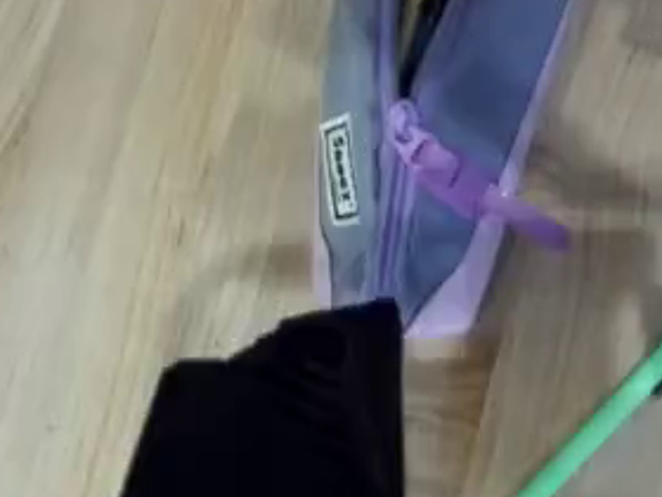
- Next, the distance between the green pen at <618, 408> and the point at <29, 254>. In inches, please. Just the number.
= 10.3
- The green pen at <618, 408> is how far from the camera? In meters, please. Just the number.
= 0.341
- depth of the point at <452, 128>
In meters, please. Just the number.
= 0.291
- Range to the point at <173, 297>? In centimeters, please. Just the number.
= 38.2
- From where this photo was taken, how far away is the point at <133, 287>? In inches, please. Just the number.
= 15.2
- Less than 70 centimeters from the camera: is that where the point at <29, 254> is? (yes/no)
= yes
